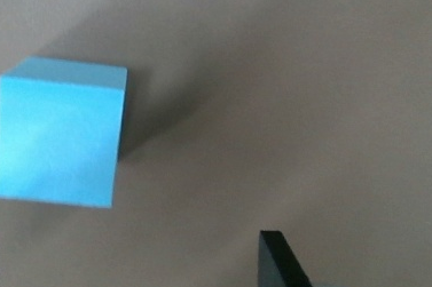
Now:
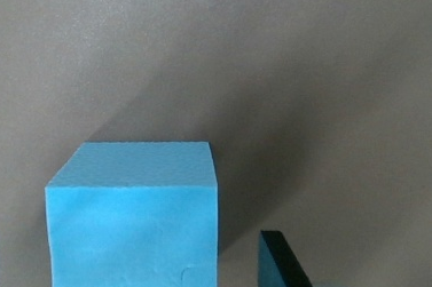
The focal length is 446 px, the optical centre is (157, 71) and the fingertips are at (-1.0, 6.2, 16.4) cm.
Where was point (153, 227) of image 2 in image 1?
[75, 114]
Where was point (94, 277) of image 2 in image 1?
[28, 147]
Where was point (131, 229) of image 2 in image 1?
[59, 114]
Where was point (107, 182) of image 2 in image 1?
[45, 78]
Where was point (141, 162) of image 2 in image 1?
[72, 72]
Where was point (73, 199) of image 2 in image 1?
[19, 88]
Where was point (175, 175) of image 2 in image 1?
[96, 79]
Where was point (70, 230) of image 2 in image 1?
[14, 111]
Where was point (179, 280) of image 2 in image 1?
[89, 155]
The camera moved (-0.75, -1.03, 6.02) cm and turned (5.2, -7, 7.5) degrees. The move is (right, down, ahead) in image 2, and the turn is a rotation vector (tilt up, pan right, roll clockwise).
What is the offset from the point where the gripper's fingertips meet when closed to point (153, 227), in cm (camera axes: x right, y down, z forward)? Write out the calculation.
In image 1: (75, 114)
Lens distortion: small
With the camera's turn undone = (75, 114) rotated by (-5.2, 7, -7.5) degrees = (138, 161)
Parallax in y = 161 - 227 = -66 px
Pixels from centre = 161 - 71 = 90 px
Depth = (focal length * move down - pixels from centre * move ahead) / parallax = (446 * (-1.03) - 90 * 6.02) / (-66) = (-459.38 - 541.8) / (-66) = -1001.18 / (-66) = 15.2 cm
Right of the camera = (x - centre x) * depth / focal length = (153 - 157) * 15.2 / 446 = -0.1 cm
Down from the camera = (y - centre y) * depth / focal length = (227 - 71) * 15.2 / 446 = 5.3 cm
Offset = (right, down, depth) - fingertips = (-0.1, 5.3, 15.2) - (-1.0, 6.2, 16.4) = (0.9, -0.9, -1.2) cm
Between the fingers? yes
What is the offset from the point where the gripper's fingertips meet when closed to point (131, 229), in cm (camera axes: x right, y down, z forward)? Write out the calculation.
In image 1: (59, 114)
Lens distortion: small
With the camera's turn undone = (59, 114) rotated by (-5.2, 7, -7.5) degrees = (123, 163)
Parallax in y = 163 - 229 = -66 px
Pixels from centre = 163 - 71 = 92 px
Depth = (focal length * move down - pixels from centre * move ahead) / parallax = (446 * (-1.03) - 92 * 6.02) / (-66) = (-459.38 - 553.84) / (-66) = -1013.22 / (-66) = 15.4 cm
Right of the camera = (x - centre x) * depth / focal length = (131 - 157) * 15.4 / 446 = -0.9 cm
Down from the camera = (y - centre y) * depth / focal length = (229 - 71) * 15.4 / 446 = 5.5 cm
Offset = (right, down, depth) - fingertips = (-0.9, 5.5, 15.4) - (-1.0, 6.2, 16.4) = (0.1, -0.7, -1.0) cm
Between the fingers? yes
